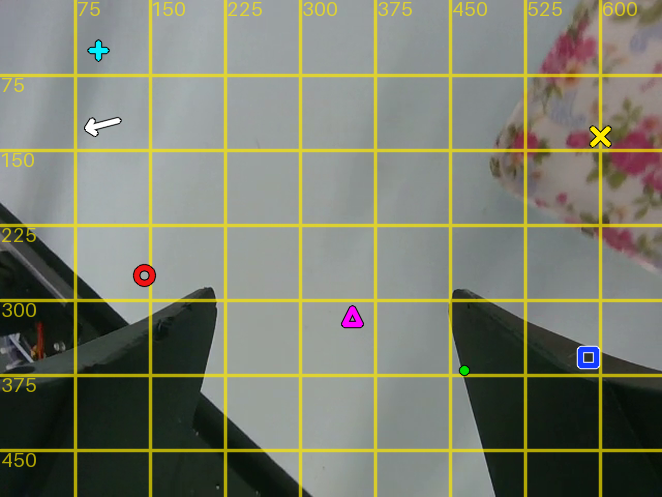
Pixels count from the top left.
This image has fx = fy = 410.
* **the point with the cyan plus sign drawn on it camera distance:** 46.7 cm
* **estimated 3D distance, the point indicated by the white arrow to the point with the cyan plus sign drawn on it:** 9.2 cm
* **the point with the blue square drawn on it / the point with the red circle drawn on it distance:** 45.5 cm
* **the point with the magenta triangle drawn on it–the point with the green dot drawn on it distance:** 20.5 cm
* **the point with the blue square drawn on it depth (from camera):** 8.5 cm
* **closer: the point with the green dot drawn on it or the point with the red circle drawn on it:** The point with the green dot drawn on it
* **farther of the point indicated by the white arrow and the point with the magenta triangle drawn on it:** The point indicated by the white arrow
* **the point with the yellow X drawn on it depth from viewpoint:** 24.9 cm
